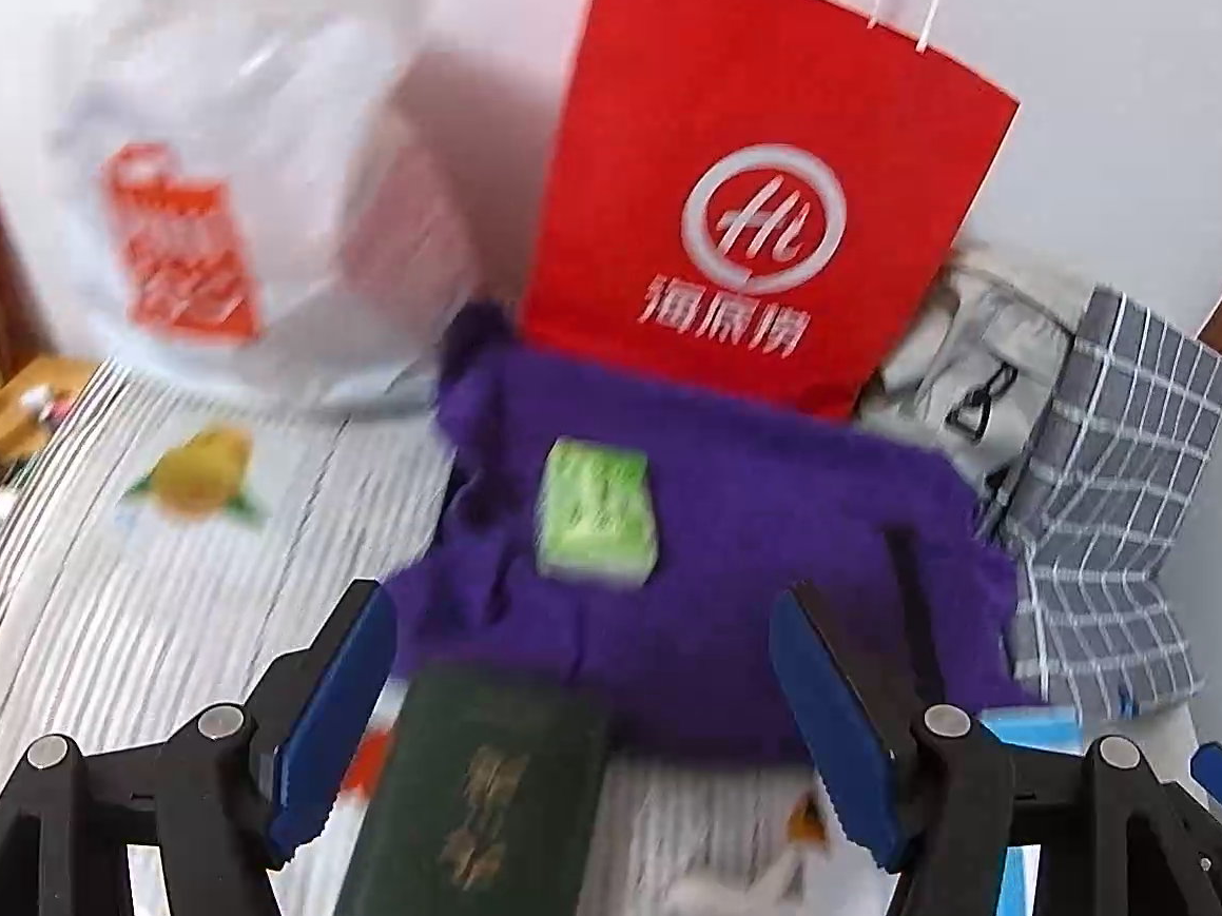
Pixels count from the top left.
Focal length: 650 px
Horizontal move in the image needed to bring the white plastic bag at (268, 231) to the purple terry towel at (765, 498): right.
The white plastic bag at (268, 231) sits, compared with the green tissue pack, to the left in the photo.
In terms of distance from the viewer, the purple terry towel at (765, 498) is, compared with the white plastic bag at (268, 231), farther.
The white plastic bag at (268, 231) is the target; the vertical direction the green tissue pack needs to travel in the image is up.
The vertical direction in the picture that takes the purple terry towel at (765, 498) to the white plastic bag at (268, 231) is up.
